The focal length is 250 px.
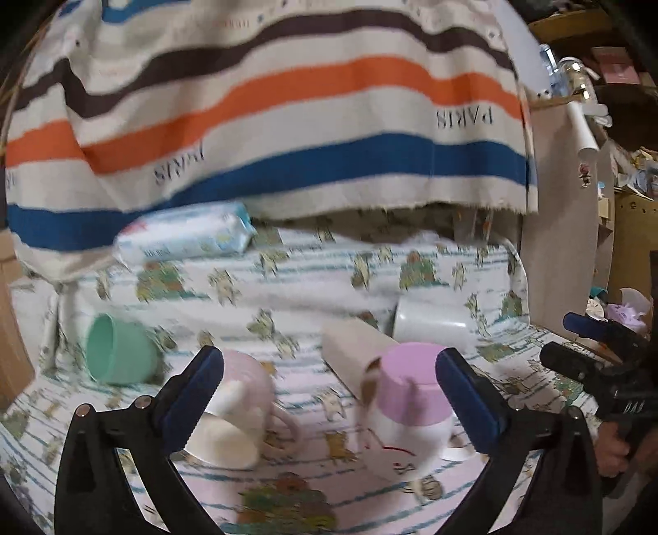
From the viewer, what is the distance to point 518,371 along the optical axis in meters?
0.277

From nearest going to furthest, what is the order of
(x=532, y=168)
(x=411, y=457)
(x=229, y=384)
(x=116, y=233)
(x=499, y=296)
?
(x=411, y=457)
(x=229, y=384)
(x=116, y=233)
(x=532, y=168)
(x=499, y=296)

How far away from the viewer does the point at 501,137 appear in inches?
12.16

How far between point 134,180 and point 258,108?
0.779 ft

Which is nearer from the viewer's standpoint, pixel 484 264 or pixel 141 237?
pixel 141 237

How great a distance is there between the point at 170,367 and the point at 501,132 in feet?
2.148

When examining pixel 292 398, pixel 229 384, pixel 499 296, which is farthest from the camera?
pixel 499 296

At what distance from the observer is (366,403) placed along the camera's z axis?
0.252 m

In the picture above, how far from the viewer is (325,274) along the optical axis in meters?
0.355

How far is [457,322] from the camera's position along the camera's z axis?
1.050ft

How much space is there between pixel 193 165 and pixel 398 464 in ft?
1.540

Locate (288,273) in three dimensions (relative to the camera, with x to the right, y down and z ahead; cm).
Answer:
(-5.3, -0.3, 34.1)

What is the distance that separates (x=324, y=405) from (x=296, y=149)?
350mm

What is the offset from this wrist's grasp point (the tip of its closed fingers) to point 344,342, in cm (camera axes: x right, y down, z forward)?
(2.0, 4.4, 15.6)

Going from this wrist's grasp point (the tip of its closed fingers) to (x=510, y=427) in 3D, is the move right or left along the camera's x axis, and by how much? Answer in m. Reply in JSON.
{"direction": "right", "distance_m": 0.054}

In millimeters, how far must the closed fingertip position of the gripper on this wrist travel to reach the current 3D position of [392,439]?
98

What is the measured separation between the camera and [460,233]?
1.442 ft

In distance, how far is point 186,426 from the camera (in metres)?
0.067

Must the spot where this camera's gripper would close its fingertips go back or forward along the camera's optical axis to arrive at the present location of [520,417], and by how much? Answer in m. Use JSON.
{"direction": "back", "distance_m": 0.079}

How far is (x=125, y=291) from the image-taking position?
27.5cm

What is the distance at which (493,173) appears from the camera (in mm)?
330

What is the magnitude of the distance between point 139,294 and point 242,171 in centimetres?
24.2

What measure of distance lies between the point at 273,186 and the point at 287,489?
1.271 feet

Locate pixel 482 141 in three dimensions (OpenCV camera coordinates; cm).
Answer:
(26.1, -22.5, 32.5)

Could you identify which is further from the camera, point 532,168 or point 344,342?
point 532,168

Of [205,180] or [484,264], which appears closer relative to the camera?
[205,180]

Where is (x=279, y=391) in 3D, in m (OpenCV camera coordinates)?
(-0.057, 0.140, 0.277)
